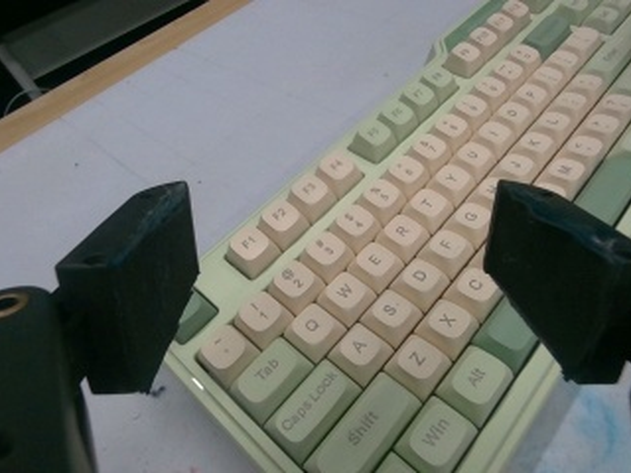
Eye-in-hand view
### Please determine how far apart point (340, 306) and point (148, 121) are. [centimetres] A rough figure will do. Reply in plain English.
About 24 centimetres.

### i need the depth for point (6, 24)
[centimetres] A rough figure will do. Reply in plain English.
Maybe 132 centimetres.

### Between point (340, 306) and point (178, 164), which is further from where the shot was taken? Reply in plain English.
Farther: point (178, 164)

